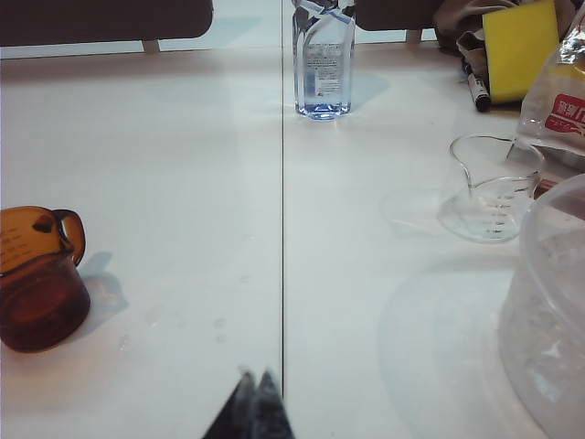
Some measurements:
Operator: The gripper needs to line up with the marker located at column 480, row 95; what side-to-side move does that take in mm? Answer in a sentence.
Robot: That's 197 millimetres right.
Operator: From where this photo was taken, how far away is the marker located at column 480, row 95 in mm? Tell me briefly.
Robot: Close to 449 millimetres.
Operator: What's the spacing between the jaw tips and the cup located at column 43, row 293 in mm? Answer in a sentence.
Robot: It's 175 millimetres.
